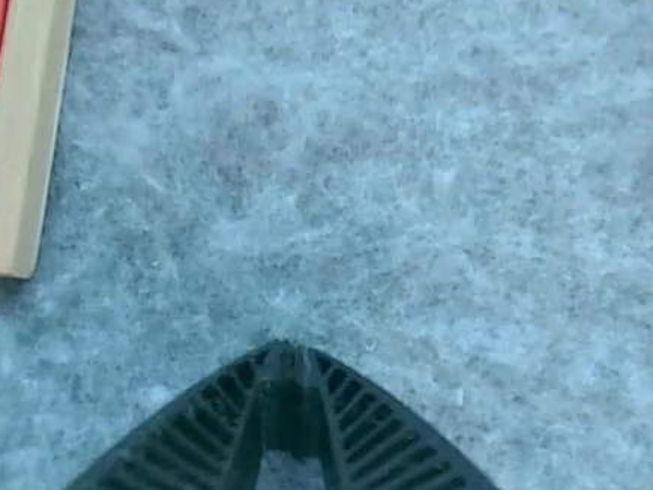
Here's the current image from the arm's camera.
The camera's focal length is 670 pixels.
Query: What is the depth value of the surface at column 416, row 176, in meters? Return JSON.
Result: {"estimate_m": 0.132}
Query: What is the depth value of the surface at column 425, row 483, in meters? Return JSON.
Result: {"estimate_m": 0.091}
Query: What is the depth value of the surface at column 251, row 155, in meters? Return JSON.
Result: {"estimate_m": 0.136}
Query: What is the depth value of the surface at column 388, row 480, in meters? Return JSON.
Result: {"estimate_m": 0.092}
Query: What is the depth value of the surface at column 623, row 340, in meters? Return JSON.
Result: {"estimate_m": 0.125}
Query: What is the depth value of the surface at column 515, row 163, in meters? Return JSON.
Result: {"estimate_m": 0.131}
